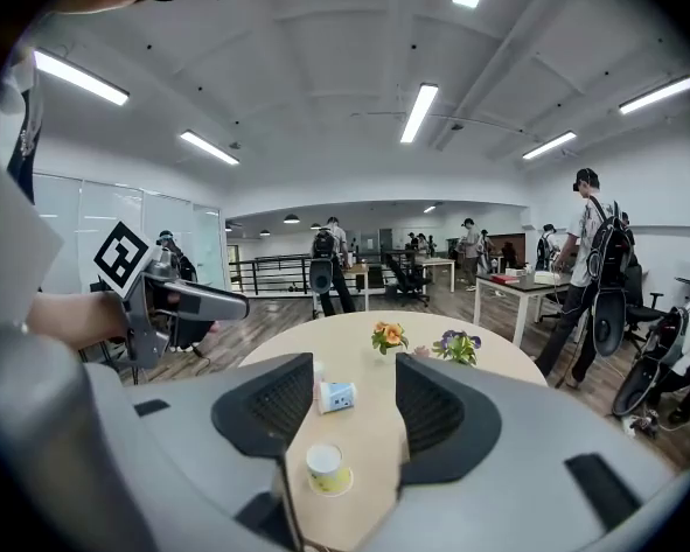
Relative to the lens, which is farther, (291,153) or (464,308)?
(291,153)

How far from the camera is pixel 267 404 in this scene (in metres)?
0.072

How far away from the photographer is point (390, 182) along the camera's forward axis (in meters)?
3.433

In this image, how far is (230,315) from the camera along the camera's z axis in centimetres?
17.8

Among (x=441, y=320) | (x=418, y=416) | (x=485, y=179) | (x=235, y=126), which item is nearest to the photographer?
(x=418, y=416)

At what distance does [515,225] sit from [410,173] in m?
3.422

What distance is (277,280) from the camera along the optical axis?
4.392 m

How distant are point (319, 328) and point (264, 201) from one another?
12.661ft

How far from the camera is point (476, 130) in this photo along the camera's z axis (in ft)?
7.474

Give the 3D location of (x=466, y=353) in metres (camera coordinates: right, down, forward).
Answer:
(0.279, 0.182, 0.341)

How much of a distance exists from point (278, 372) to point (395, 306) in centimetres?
317.6

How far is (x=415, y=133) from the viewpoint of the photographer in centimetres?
204.1

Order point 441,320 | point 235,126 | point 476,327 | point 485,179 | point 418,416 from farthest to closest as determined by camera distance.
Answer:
point 485,179 > point 235,126 > point 441,320 > point 476,327 > point 418,416

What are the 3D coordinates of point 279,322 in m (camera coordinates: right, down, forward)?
(-1.072, 0.767, 2.773)

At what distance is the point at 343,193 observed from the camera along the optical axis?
3.534m

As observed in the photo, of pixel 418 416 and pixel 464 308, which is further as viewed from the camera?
pixel 464 308

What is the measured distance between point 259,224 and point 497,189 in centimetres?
654.1

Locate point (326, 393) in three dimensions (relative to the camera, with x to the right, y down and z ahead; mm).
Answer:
(-43, 259, 348)

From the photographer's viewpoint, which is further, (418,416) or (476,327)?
(476,327)

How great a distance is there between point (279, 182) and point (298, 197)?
22.89 inches

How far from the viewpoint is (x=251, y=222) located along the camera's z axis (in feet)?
15.536

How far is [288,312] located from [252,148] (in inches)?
143.15

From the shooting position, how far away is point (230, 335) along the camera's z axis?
2331 millimetres
